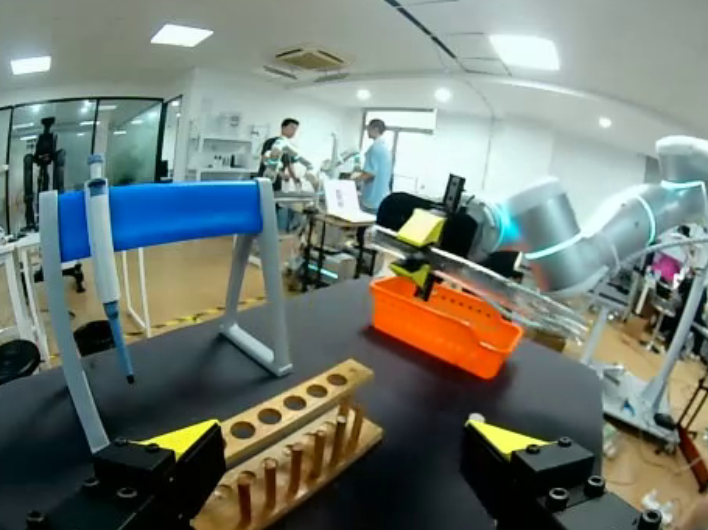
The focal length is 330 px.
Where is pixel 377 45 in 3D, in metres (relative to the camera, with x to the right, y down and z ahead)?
(0.281, -2.504, 3.142)

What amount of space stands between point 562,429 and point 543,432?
0.146 feet

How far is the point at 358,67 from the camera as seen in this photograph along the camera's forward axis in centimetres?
395.5

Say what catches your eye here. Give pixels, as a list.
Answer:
- rack [296, 437]

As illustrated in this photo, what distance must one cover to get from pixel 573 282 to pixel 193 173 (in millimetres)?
4845

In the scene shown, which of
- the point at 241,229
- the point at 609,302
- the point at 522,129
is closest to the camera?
the point at 241,229

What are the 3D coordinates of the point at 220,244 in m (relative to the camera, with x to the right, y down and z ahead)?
(-1.700, -0.289, 3.990)

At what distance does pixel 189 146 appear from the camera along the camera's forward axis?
13.688 feet

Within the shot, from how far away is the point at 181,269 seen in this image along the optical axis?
3007mm

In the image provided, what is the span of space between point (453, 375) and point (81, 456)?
1.834ft

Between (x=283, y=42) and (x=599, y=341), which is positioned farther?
(x=283, y=42)

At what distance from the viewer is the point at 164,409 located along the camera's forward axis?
33.6cm

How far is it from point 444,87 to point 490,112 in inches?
42.72

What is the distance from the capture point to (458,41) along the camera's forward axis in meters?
2.63

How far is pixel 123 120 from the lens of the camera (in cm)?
419.2

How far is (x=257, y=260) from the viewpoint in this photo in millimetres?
3387

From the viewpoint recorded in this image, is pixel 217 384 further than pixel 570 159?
No

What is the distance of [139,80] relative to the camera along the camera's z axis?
393.3 cm
